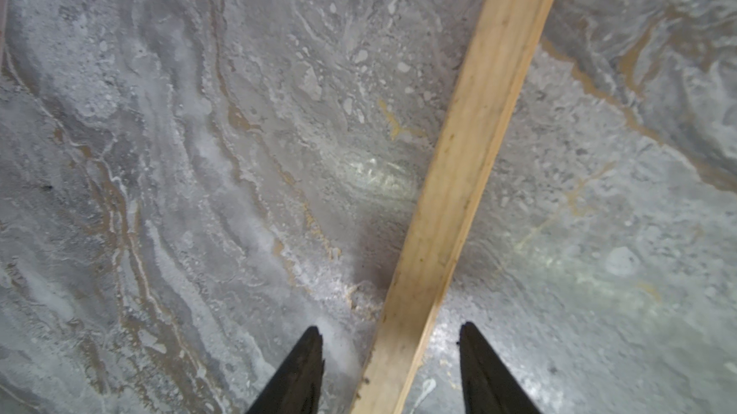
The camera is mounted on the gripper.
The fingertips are 22 mm off the work surface.
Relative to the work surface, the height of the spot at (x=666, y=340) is 0 mm.
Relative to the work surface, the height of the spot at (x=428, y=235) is 15 mm.
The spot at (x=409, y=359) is 17 mm above the work surface.
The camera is 106 mm above the work surface.
